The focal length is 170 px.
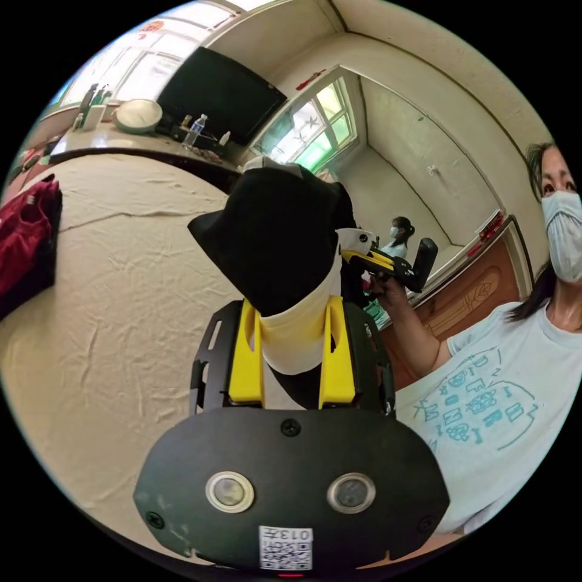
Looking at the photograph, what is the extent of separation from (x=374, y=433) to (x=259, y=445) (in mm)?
38

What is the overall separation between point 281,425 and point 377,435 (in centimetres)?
3.3

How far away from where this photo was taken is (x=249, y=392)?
62 millimetres

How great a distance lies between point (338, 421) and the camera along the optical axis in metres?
0.05

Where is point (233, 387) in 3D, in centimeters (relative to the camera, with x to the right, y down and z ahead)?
(-2.6, 3.9, 6.4)

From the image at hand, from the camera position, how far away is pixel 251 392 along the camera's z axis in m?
0.06

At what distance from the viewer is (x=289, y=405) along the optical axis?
0.40 m

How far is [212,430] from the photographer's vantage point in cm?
4.2

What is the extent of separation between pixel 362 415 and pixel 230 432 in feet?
0.15

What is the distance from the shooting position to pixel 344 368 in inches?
2.84

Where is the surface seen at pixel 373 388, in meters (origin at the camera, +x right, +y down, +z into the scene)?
(0.035, 0.041, 0.064)

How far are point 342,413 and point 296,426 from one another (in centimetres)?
1.6

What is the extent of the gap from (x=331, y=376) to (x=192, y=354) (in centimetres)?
40.1

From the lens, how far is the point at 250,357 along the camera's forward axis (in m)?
0.08

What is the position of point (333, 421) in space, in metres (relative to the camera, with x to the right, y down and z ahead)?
(0.013, 0.042, 0.047)

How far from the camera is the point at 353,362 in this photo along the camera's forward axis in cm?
7.5

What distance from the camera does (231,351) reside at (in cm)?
7.7
